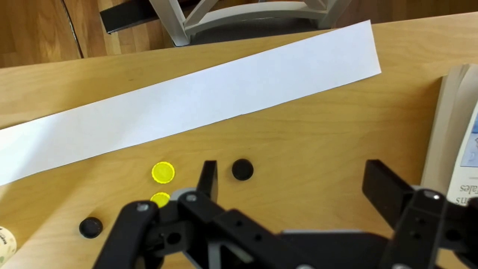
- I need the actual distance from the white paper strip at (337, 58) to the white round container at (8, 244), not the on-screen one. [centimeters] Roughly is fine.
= 54
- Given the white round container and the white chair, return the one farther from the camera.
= white chair
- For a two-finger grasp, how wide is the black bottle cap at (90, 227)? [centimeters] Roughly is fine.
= 3
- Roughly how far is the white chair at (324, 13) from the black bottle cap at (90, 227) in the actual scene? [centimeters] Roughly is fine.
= 58
